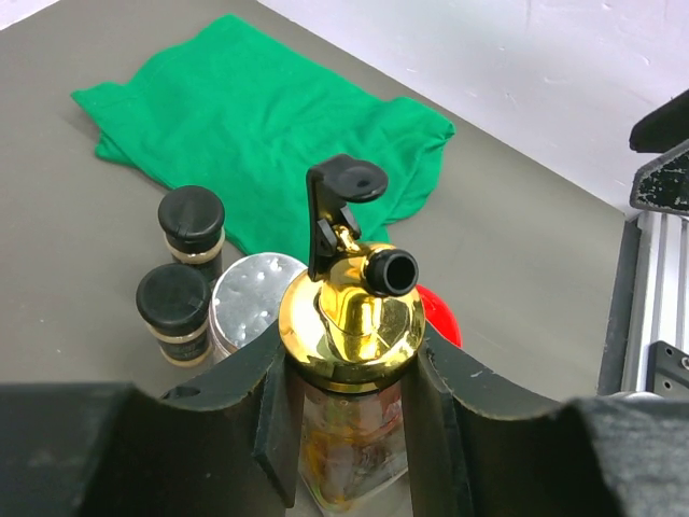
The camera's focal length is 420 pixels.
I'd like the distance from the camera to pixel column 577, row 330. I need it in m.
About 0.434 meters.
Is the camera closer to pixel column 277, row 337 than to pixel column 564, row 137?
Yep.
Measure how far pixel column 577, row 330 and pixel column 36, row 345 are from each other. I need it in m.
About 0.485 meters.
Find the distance between pixel column 29, row 85 and the camera. I need it in m.
About 0.406 meters.
Which has the lower depth value, pixel column 36, row 345 or pixel column 448, row 304?
Pixel column 36, row 345.
Does pixel column 662, row 27 sit beyond the 0.18 meters mark from the camera?
Yep.
Length of the straight line joining pixel column 662, row 27 and pixel column 277, row 337? I need it in m.
About 0.520 meters.
